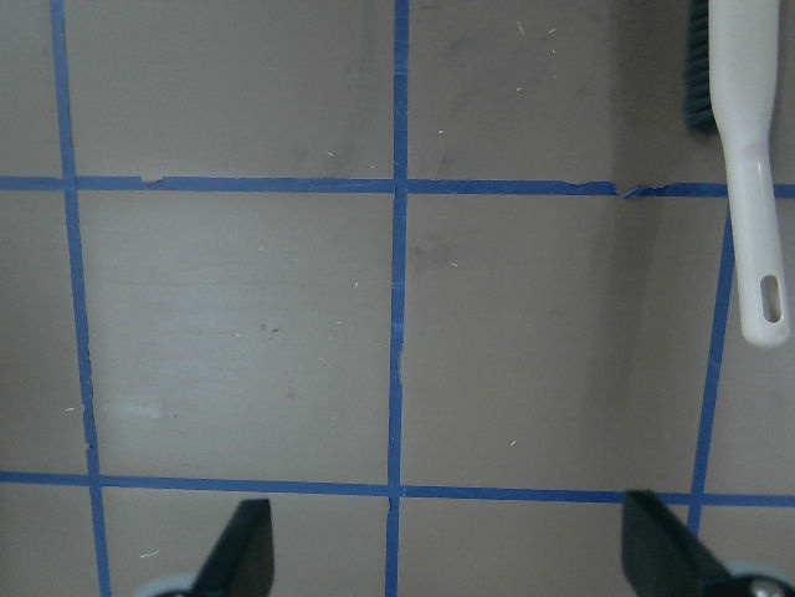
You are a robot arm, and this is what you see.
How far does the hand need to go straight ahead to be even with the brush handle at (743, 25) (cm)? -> 19.9
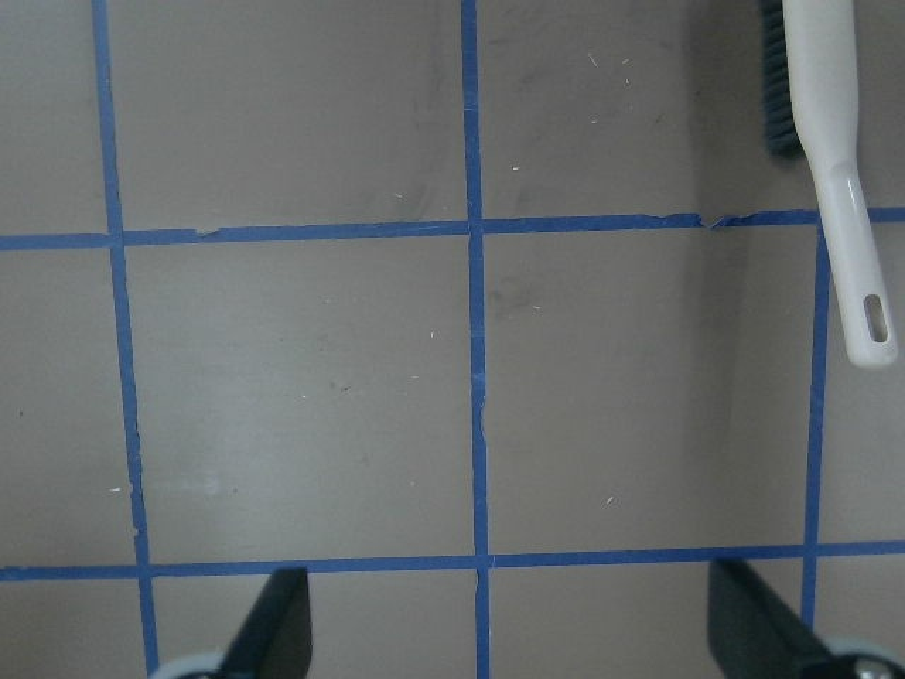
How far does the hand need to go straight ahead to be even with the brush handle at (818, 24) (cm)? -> 24.4
